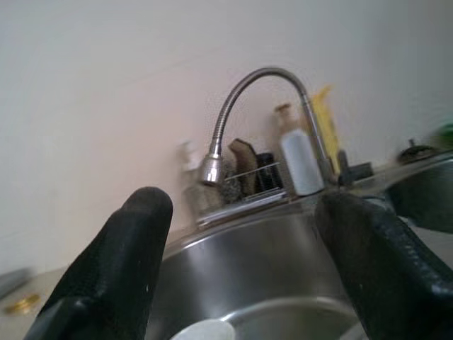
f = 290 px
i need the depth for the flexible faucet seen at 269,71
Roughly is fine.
around 477 millimetres
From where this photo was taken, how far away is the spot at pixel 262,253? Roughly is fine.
around 536 millimetres
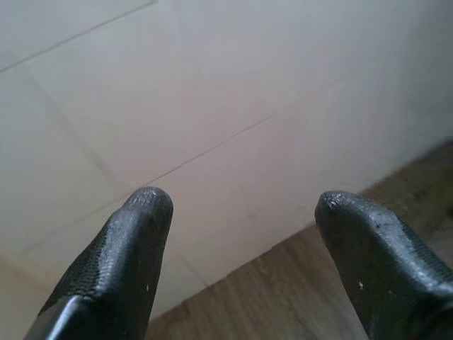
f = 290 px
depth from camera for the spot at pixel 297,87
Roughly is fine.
around 487 millimetres
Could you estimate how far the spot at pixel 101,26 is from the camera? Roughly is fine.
around 311 millimetres
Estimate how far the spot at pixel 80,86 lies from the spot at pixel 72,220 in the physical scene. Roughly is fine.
around 231 millimetres
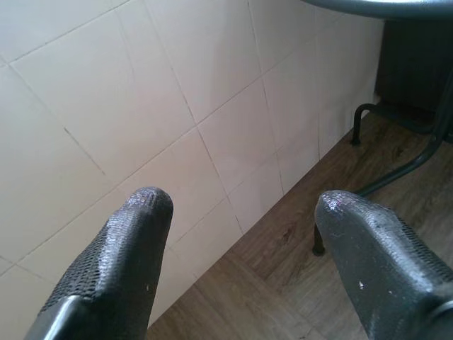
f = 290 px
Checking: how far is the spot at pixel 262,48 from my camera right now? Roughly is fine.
around 594 millimetres
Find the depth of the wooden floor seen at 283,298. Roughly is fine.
around 751 millimetres
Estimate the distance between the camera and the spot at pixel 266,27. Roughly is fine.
around 576 millimetres
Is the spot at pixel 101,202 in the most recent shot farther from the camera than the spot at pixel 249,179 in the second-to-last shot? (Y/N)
N
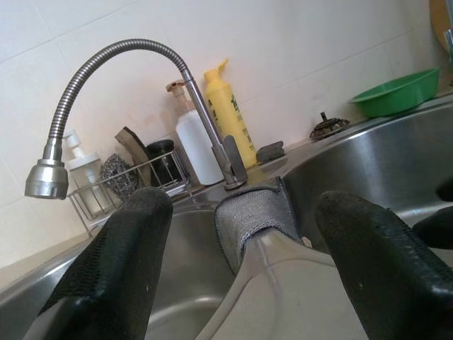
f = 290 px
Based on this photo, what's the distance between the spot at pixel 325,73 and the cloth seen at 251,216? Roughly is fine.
around 376 millimetres
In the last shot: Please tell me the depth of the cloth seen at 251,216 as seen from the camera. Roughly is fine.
around 316 millimetres
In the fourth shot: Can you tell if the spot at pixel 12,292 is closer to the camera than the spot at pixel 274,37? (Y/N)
Y
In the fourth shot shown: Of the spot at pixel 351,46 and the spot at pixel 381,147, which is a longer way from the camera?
the spot at pixel 351,46
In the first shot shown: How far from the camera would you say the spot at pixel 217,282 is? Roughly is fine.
around 528 millimetres
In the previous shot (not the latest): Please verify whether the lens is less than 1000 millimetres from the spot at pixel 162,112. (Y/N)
Y
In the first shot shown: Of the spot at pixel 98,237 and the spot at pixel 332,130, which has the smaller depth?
the spot at pixel 98,237
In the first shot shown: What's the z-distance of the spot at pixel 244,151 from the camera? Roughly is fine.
around 557 millimetres
